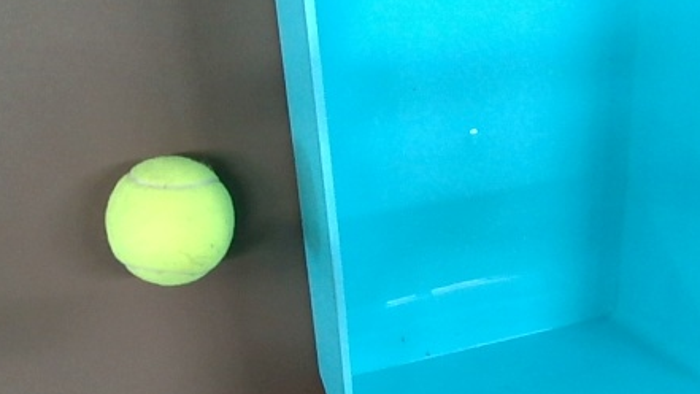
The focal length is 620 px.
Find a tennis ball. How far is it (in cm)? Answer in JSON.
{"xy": [170, 218], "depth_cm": 29.5}
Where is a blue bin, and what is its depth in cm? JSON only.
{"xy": [523, 19], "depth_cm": 35.3}
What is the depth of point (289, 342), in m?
0.391
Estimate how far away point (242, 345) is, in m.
0.385
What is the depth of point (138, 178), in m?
0.302
